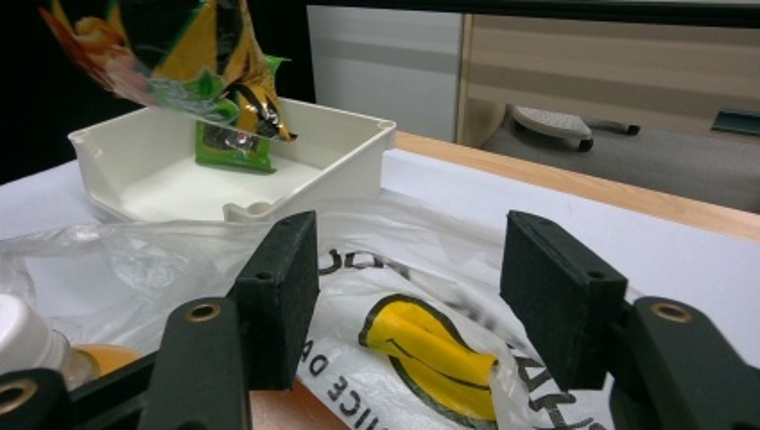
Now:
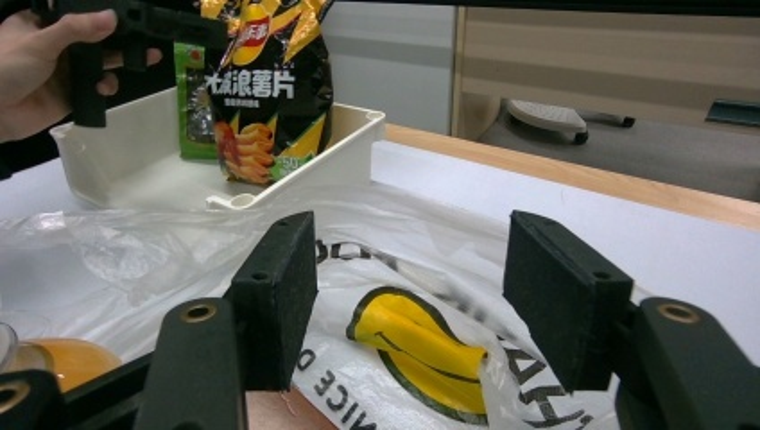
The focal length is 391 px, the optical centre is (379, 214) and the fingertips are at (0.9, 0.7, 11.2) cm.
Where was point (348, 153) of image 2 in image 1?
[360, 162]
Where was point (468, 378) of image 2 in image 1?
[479, 386]
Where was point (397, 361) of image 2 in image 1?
[408, 367]
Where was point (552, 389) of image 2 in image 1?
[561, 397]
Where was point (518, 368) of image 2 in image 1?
[528, 375]
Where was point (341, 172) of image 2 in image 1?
[353, 182]
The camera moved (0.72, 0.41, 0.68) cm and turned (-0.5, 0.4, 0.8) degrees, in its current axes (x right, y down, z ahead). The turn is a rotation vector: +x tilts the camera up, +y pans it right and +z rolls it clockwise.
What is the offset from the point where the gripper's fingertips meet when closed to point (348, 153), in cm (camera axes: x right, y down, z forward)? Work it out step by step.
Match in image 1: (360, 162)
Lens distortion: small
With the camera's turn undone = (360, 162) rotated by (0.5, -0.4, -0.8) degrees = (356, 159)
Disparity in x = 356 − 348 = 8 px, too small to triangulate
Estimated depth ≈ 35.3 cm
Right of the camera = (x − centre x) × depth ÷ focal length = (348 − 379) × 35.3 ÷ 391 = -2.8 cm
Down from the camera = (y − centre y) × depth ÷ focal length = (153 − 214) × 35.3 ÷ 391 = -5.5 cm
From the fingertips = (right, down, depth) − fingertips = (-2.8, -5.5, 35.3) − (0.9, 0.7, 11.2) = (-3.7, -6.2, 24.1) cm
Between the fingers? no
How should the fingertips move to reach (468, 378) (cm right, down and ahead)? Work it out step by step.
Match in image 1: (479, 386)
Lens distortion: small
With the camera's turn undone = (479, 386) rotated by (0.5, -0.4, -0.8) degrees = (478, 380)
Disparity in x = 478 − 468 = 10 px
Pixels from centre = 478 − 379 = 99 px
Depth = (focal length × move right − pixels from centre × move ahead) ÷ disparity = (391 × 0.72 − 99 × 0.68) ÷ 10 = (281.52 − 67.32) ÷ 10 = 214.2 ÷ 10 = 21.4 cm
Right of the camera = (x − centre x) × depth ÷ focal length = (468 − 379) × 21.4 ÷ 391 = 4.9 cm
Down from the camera = (y − centre y) × depth ÷ focal length = (378 − 214) × 21.4 ÷ 391 = 9.0 cm
From the fingertips = (right, down, depth) − fingertips = (4.9, 9.0, 21.4) − (0.9, 0.7, 11.2) = (4.0, 8.3, 10.2) cm
Between the fingers? no
